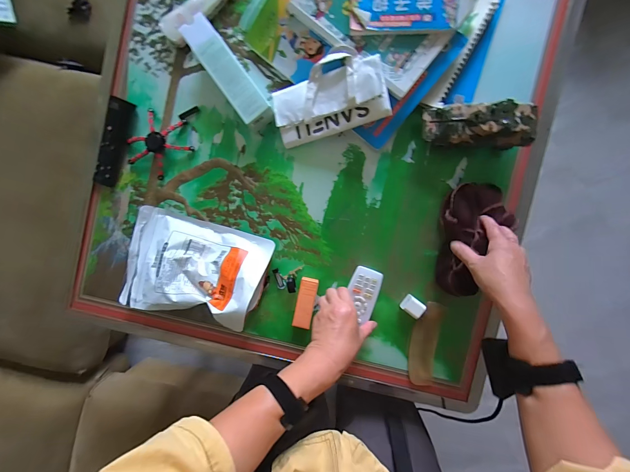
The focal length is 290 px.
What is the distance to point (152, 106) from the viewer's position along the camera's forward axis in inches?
20.49

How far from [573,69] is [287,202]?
1455mm

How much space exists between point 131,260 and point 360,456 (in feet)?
1.522

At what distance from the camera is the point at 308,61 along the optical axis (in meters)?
0.486

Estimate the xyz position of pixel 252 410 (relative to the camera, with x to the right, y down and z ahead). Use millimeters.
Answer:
(-73, 204, 342)

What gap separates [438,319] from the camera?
0.506 metres

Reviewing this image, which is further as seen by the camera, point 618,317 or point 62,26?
point 618,317

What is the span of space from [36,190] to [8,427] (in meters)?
0.756

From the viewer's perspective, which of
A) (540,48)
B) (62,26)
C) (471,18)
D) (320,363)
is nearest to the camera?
(320,363)

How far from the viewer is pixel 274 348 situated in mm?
530

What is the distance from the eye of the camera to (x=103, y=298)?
1.779 ft

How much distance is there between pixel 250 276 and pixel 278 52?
37.7cm

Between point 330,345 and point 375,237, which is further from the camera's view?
point 375,237

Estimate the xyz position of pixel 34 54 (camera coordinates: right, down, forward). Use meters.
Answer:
(-0.815, -0.526, 0.849)

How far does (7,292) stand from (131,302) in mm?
748

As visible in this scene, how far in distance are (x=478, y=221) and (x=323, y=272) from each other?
0.267 metres

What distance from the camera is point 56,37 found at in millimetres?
850

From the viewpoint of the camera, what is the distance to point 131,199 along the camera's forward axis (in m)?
0.532

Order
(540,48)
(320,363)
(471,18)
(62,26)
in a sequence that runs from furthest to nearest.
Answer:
(62,26) > (540,48) > (471,18) > (320,363)

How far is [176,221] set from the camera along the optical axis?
51.6 centimetres

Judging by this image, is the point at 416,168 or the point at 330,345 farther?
the point at 416,168

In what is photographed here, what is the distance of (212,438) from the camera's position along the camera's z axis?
0.302m

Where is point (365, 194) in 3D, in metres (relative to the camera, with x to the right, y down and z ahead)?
(0.088, -0.073, 0.513)
